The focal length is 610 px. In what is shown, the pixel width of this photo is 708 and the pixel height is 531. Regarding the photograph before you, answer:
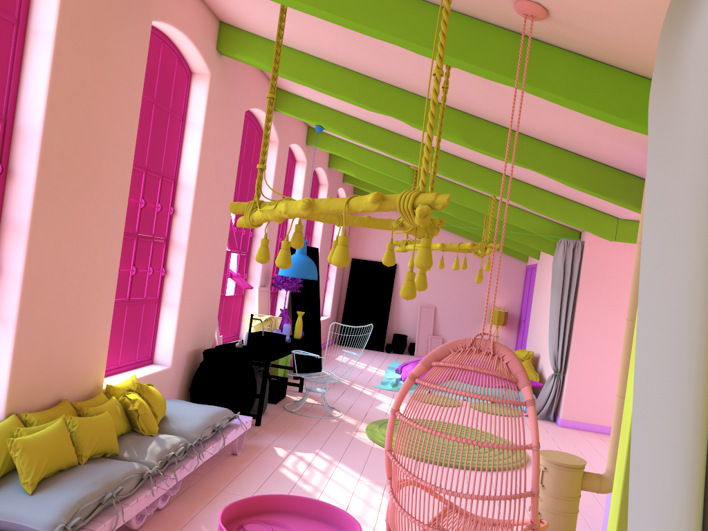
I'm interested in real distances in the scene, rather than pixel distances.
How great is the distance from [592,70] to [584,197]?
147 inches

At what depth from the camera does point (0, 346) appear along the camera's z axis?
370cm

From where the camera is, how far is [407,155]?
7.77m

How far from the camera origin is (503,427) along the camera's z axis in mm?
2948

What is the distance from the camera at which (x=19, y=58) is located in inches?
145

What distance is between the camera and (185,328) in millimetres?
6191

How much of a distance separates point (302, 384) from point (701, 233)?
315 inches

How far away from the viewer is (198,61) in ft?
19.1

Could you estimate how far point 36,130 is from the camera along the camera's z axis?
369 cm

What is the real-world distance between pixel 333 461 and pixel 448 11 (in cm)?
432

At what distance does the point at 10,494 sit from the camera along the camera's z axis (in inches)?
128

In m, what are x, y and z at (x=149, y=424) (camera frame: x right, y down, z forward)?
(-1.49, 1.10, 4.47)

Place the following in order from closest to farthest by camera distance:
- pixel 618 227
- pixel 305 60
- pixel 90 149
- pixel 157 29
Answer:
pixel 90 149
pixel 157 29
pixel 305 60
pixel 618 227

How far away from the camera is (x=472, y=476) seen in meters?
6.14

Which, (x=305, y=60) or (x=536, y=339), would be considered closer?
(x=305, y=60)

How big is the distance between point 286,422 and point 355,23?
4.83 meters

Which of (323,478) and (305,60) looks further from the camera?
(305,60)

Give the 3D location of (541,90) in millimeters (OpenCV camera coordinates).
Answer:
(1105, -1073, 3622)

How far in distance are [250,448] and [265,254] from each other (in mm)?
2666

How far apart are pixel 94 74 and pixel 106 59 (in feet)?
0.58

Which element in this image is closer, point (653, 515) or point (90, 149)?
point (653, 515)

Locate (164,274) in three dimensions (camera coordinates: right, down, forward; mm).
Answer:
(-1848, 22, 5970)

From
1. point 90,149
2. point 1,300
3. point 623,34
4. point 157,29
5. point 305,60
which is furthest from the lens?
point 305,60
